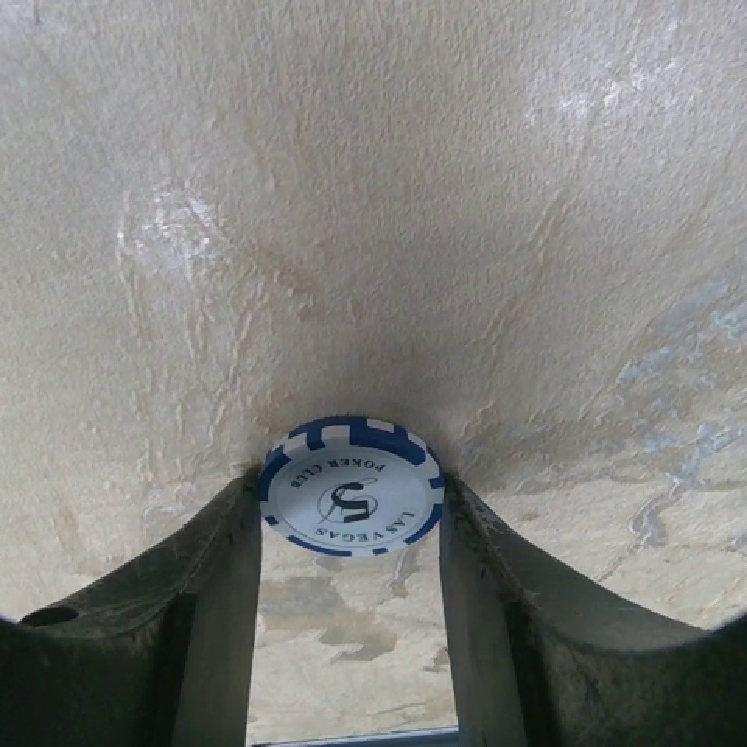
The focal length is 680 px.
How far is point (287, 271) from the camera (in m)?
0.115
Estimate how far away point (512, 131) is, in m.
0.100
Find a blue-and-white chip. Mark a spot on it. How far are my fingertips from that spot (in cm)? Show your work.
Where the fingertips would meet: at (354, 502), depth ≈ 14.8 cm
Blue-and-white chip: at (352, 486), depth ≈ 14.1 cm
Ahead = object depth − fingertip depth = 14.1 − 14.8 = -0.7 cm
Right of the fingertips ≈ 0.0 cm
Down from the fingertips ≈ -0.5 cm
Total distance = √(ahead² + right² + down²) = √((-0.7)² + 0.0² + (-0.5)²) = 0.9 cm
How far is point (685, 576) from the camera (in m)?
0.172
